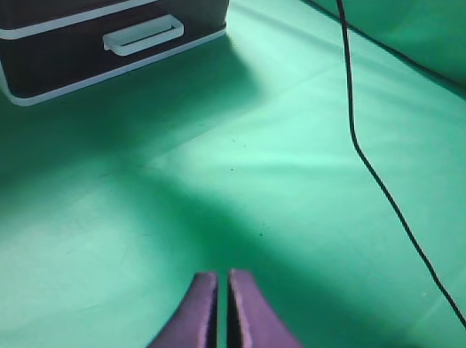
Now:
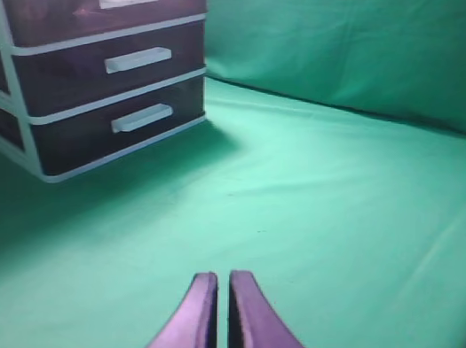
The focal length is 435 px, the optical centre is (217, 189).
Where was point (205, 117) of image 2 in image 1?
[225, 31]
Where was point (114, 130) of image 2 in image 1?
[106, 47]
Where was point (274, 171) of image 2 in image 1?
[292, 141]
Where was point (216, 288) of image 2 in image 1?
on the gripper
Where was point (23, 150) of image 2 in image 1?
out of view
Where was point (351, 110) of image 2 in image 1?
[403, 56]
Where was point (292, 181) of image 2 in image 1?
[309, 163]
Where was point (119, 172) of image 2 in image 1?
[106, 104]
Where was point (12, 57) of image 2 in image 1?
out of view
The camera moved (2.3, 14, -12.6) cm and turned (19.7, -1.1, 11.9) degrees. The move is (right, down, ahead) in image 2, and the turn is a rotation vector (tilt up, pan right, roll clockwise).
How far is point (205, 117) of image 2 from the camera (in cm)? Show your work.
Same point in image 1: (225, 31)
Lens distortion: small
With the camera's turn undone = (225, 31) rotated by (-19.7, 1.1, -11.9) degrees = (217, 187)
Parallax in y = 187 − 117 = 70 px
Pixels from centre = 187 − 189 = -2 px
Depth = (focal length × move down − pixels from centre × move ahead) ÷ parallax = (435 × 14 − (-2) × (-12.6)) ÷ 70 = (6090 − 25.2) ÷ 70 = 6064.8 ÷ 70 = 86.6 cm
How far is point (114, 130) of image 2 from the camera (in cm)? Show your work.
Same point in image 1: (106, 47)
Lens distortion: small
With the camera's turn undone = (106, 47) rotated by (-19.7, 1.1, -11.9) degrees = (109, 224)
Parallax in y = 224 − 130 = 94 px
Pixels from centre = 224 − 189 = 35 px
Depth = (focal length × move down − pixels from centre × move ahead) ÷ parallax = (435 × 14 − 35 × (-12.6)) ÷ 94 = (6090 − (-441)) ÷ 94 = 6531 ÷ 94 = 69.5 cm
